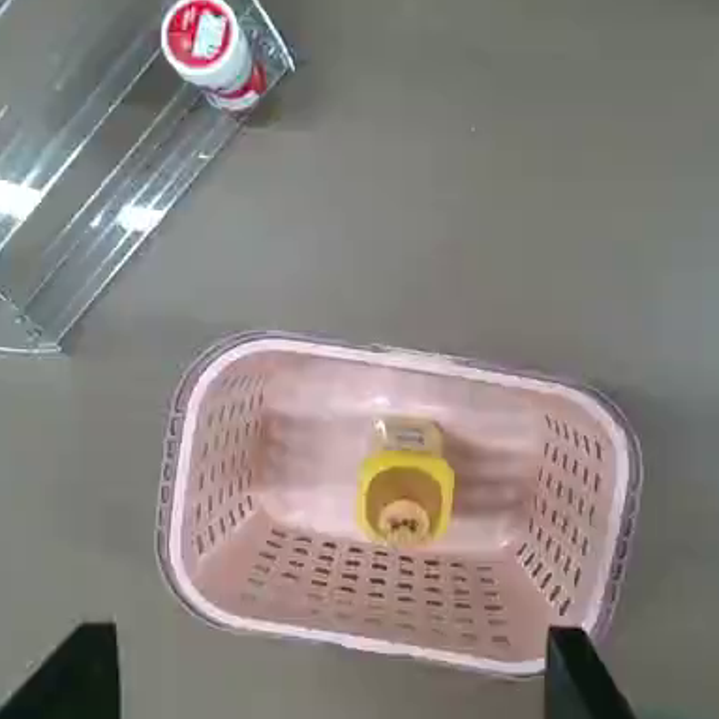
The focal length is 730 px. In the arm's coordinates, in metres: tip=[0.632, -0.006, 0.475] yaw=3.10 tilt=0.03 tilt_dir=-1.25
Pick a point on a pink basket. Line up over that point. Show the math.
Pink basket: at (265, 554)
Spot straight below the gripper: (380, 406)
Offset right in the picture ≈ -0.089 m
Offset up in the picture ≈ -0.111 m
Picture right, in the arm's axes = (cos(yaw), sin(yaw)) = (cos(3.10), sin(3.10)) = (-0.999, 0.042)
Picture up, in the arm's axes = (-sin(yaw), cos(yaw)) = (-0.042, -0.999)
Move = offset right * picture right + offset up * picture up = -0.089 * (-0.999, 0.042) + (-0.111) * (-0.042, -0.999) = (0.094, 0.107) m
New position = tip + move = (0.632, -0.006) + (0.094, 0.107) = (0.726, 0.101) m
Distance to move = sqrt(0.094^2 + 0.107^2) = 0.142 m
Lined up already (within 0.02 m)? 0.142 >= 0.02, so no
